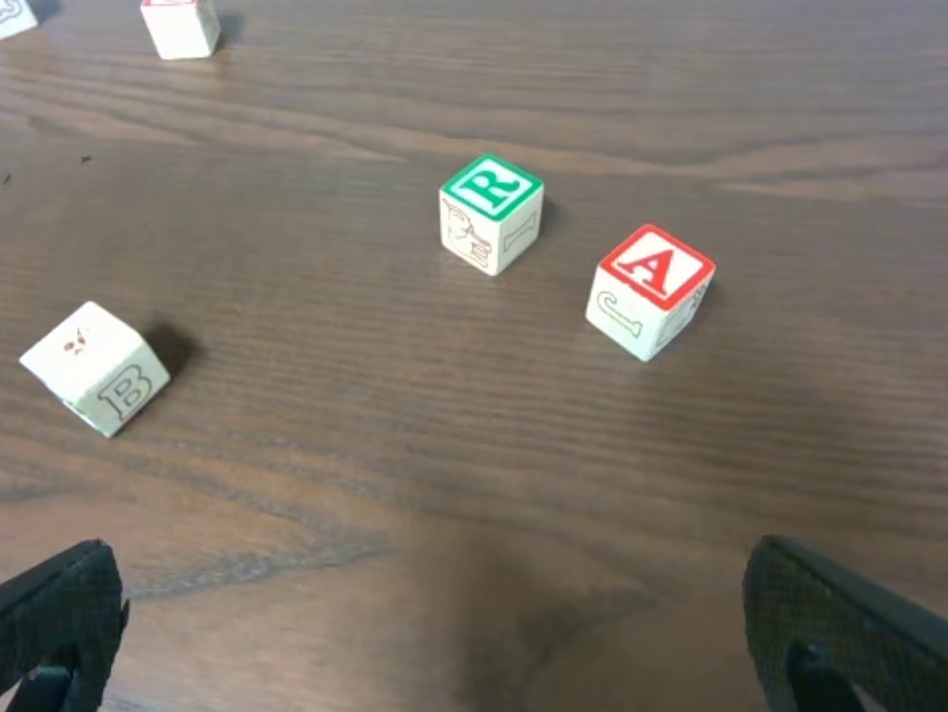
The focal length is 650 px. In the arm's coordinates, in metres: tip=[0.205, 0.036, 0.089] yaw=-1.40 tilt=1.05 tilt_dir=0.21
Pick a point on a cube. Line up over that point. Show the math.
Cube: at (96, 363)
Spot straight below the gripper: (446, 694)
Error right in the picture ≈ -0.114 m
Error up in the picture ≈ 0.093 m
Picture right, in the arm's axes = (cos(yaw), sin(yaw)) = (cos(-1.40), sin(-1.40)) = (0.170, -0.985)
Picture up, in the arm's axes = (-sin(yaw), cos(yaw)) = (0.985, 0.170)
Move = error right × picture right + error up × picture up = -0.114 × (0.170, -0.985) + 0.093 × (0.985, 0.170) = (0.072, 0.128) m
New position = tip + move = (0.205, 0.036) + (0.072, 0.128) = (0.277, 0.164) m
Distance to move = √(0.072² + 0.128²) = 0.147 m
Lined up before moving (within 0.02 m)? 0.147 ≥ 0.02, so no
